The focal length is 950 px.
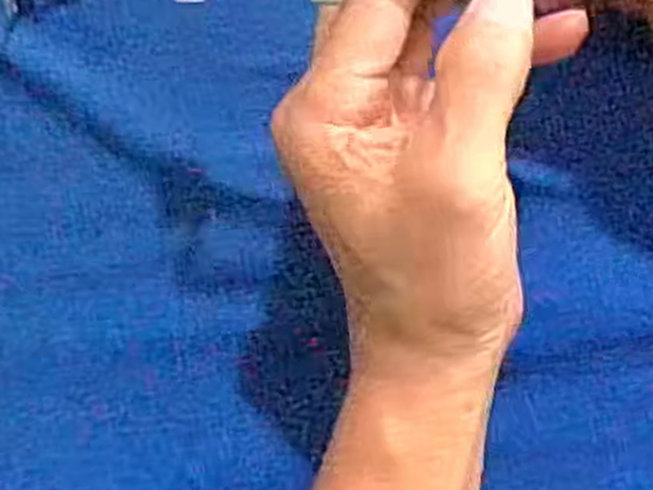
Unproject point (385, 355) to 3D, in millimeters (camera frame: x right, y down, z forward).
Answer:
(18, 32, 280)

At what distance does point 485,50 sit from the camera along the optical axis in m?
0.26

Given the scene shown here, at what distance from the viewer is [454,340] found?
27.1 centimetres

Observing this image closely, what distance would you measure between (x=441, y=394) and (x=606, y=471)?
3.88 inches

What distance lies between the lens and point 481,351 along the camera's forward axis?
277mm

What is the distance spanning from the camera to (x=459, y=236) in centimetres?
25.3

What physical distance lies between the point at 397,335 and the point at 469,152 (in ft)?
0.19

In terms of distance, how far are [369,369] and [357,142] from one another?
0.07 metres

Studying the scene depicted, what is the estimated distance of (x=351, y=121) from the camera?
26.6 cm

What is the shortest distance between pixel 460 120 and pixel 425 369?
7.4 centimetres

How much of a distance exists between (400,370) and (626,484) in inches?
4.65

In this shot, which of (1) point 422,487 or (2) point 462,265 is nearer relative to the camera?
(2) point 462,265

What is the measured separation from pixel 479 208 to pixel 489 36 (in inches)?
1.88

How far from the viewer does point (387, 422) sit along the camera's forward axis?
0.926 feet

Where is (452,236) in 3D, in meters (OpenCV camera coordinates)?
(0.034, -0.002, 0.252)

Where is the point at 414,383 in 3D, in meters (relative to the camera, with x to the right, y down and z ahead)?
(0.026, 0.040, 0.277)

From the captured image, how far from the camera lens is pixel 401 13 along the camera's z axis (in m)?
0.27

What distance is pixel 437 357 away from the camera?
27.3 centimetres

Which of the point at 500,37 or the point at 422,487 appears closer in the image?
the point at 500,37

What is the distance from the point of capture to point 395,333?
10.84 inches
